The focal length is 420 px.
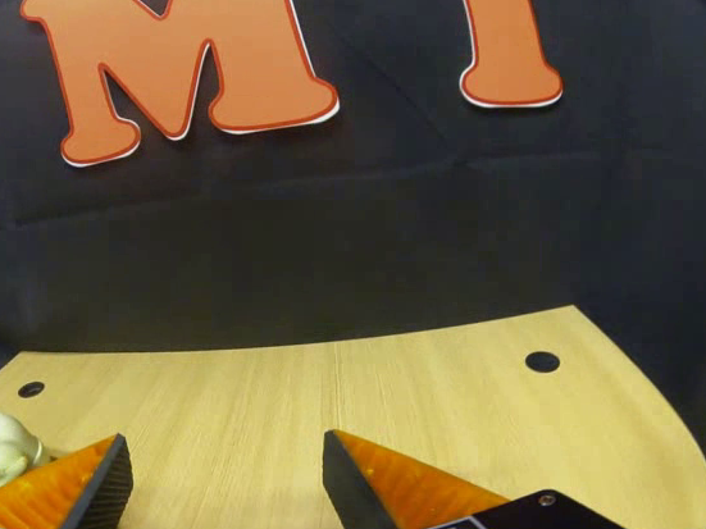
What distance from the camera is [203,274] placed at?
21.50 inches

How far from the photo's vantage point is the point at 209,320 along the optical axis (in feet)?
1.947

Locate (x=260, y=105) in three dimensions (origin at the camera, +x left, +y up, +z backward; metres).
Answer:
(0.093, 0.204, -0.428)

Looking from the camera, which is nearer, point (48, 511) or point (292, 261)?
point (48, 511)

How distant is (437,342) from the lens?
63.8cm

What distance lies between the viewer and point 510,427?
45.3 cm

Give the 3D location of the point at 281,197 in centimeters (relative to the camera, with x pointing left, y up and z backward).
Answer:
(8.6, 9.3, -49.7)

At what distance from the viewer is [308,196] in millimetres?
501

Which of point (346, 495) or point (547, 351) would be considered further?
point (547, 351)

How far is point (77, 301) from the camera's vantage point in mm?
539

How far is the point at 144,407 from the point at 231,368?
15.2 centimetres

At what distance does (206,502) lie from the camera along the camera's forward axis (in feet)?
1.171

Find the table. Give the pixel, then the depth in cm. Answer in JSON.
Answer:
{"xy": [314, 406], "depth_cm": 51.8}

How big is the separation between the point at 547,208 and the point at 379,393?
1.231 ft

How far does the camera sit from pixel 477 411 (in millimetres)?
487

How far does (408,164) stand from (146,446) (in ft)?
1.695

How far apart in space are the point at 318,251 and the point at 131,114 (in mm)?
311

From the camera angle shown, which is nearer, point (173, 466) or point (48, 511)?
point (48, 511)
